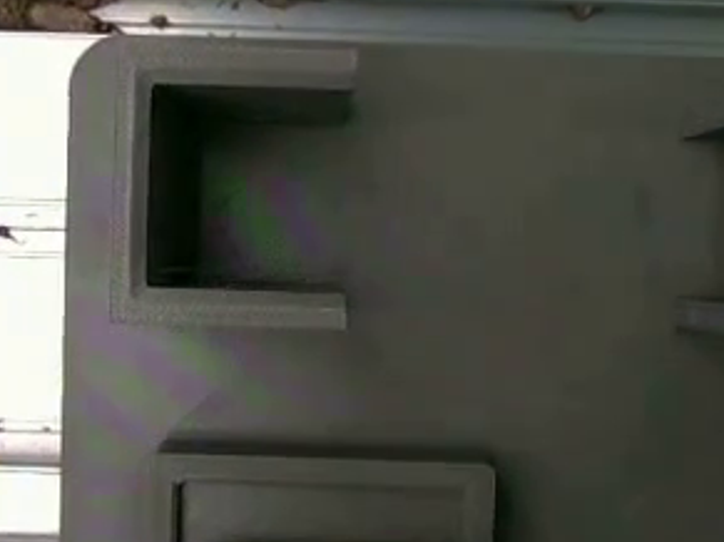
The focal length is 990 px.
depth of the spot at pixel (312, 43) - 6.8 inches
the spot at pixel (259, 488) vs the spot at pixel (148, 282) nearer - The spot at pixel (148, 282)
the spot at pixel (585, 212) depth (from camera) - 6.9 inches
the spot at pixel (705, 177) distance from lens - 7.0 inches
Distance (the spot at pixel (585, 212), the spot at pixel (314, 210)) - 1.9 inches
